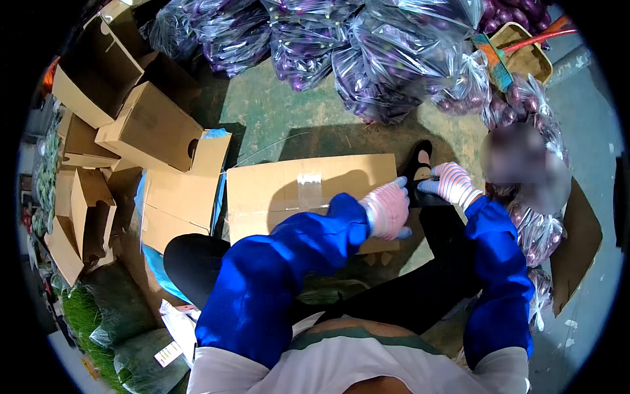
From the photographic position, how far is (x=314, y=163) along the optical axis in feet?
1.258

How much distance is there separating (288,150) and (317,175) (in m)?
0.372

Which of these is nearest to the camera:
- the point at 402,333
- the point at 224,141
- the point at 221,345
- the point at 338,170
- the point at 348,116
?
the point at 221,345

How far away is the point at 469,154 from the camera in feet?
2.165

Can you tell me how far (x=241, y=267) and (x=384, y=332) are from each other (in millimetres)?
194

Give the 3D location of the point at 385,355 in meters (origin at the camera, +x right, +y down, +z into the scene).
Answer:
(0.073, 0.174, 0.170)

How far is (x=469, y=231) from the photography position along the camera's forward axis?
0.925 feet

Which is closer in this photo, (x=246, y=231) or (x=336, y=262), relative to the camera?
(x=336, y=262)

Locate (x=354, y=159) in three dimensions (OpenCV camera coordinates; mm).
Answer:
(63, -81, 375)

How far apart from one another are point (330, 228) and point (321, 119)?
54.6 centimetres

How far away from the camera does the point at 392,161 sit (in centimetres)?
37.0

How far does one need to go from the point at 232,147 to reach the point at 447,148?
84.9 cm

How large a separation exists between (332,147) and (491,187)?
2.297ft

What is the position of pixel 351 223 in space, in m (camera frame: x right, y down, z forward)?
(0.039, 0.029, 0.257)

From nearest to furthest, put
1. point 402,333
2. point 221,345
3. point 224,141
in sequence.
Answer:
point 221,345 → point 402,333 → point 224,141

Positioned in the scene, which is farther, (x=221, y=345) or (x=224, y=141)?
(x=224, y=141)

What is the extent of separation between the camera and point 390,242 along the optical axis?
36.0cm

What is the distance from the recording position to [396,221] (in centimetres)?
33.3

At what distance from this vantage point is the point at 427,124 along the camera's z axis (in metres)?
0.674

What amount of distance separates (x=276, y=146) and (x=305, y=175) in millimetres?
384

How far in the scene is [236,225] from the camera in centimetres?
38.5

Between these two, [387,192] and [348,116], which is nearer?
[387,192]

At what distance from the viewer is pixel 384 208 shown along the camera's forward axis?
33.0 centimetres
